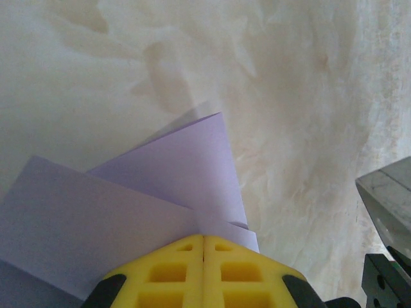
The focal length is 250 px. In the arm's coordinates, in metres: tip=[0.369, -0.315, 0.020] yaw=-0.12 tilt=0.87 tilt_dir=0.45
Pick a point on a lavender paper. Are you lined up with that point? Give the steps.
Lavender paper: at (161, 174)
Going straight down, the gripper lands at: (195, 245)
Offset right in the image ≈ -0.017 m
Offset up in the image ≈ 0.029 m
Image right, in the arm's axes = (cos(yaw), sin(yaw)) = (cos(-0.12), sin(-0.12)) = (0.993, -0.120)
Image up, in the arm's axes = (-sin(yaw), cos(yaw)) = (0.120, 0.993)
Move = offset right × image right + offset up × image up = -0.017 × (0.993, -0.120) + 0.029 × (0.120, 0.993) = (-0.013, 0.031) m
Goal = tip + move = (0.369, -0.315) + (-0.013, 0.031) = (0.356, -0.284) m
Distance to move = √((-0.013)² + 0.031²) = 0.034 m
Lined up (within 0.02 m)? 0.034 ≥ 0.02, so no
